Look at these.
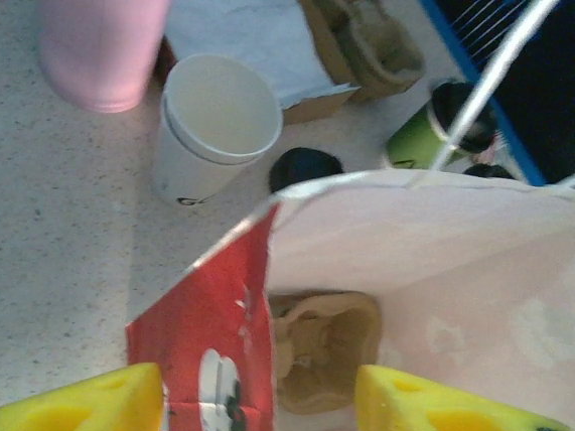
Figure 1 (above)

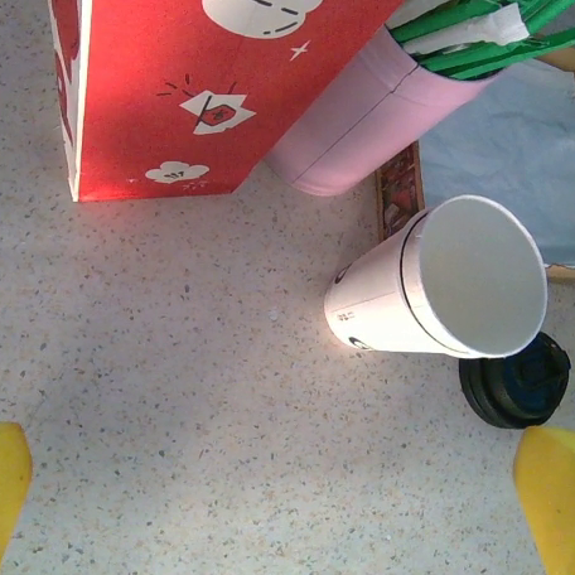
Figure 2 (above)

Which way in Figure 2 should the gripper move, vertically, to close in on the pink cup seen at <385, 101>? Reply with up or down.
up
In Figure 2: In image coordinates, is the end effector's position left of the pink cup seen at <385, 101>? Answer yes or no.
yes
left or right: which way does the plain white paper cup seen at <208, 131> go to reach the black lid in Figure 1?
right
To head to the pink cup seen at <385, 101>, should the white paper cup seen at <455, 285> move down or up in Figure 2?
up
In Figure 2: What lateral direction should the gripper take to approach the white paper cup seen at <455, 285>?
right
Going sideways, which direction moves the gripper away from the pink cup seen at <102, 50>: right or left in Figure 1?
right
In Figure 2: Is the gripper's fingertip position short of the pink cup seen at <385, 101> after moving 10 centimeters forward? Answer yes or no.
yes
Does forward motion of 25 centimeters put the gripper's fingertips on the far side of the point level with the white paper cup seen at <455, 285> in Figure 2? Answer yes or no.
yes
